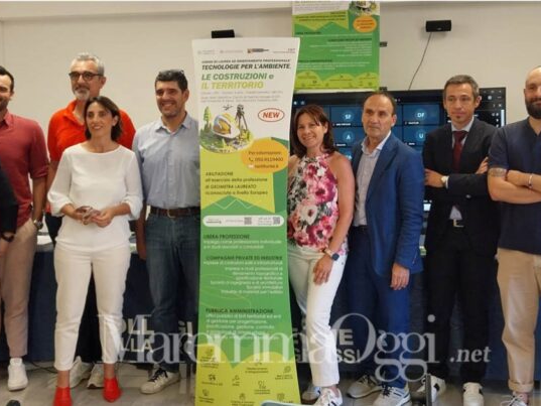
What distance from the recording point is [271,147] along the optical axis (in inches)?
110

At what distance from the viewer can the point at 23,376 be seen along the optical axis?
131 inches

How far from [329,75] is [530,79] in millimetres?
2376

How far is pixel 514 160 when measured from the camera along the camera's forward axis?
8.54ft

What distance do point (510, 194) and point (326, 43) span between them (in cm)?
262

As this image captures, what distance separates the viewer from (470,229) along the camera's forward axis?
277 centimetres

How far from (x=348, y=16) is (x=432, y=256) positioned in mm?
2561

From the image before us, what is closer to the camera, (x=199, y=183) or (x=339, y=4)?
(x=199, y=183)

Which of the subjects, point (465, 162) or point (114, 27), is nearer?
point (465, 162)

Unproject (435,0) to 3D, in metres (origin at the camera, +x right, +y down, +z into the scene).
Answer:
(1.42, -1.74, 4.85)

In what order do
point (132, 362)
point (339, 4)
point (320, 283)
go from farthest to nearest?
point (339, 4) → point (132, 362) → point (320, 283)

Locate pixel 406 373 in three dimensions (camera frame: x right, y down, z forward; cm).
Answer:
(79, 99, 327)

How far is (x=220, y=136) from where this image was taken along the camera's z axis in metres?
2.83

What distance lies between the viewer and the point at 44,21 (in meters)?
5.46

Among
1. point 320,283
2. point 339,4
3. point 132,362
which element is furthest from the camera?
point 339,4

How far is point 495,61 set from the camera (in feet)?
16.1

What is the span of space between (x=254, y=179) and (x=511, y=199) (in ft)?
3.96

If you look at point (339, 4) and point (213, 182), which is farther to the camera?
point (339, 4)

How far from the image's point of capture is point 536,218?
2.52m

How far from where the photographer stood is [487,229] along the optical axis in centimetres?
278

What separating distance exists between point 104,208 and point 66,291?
0.47 metres

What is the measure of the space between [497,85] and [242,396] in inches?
140

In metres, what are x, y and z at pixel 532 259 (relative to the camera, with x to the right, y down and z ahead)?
(1.20, 0.26, 2.56)
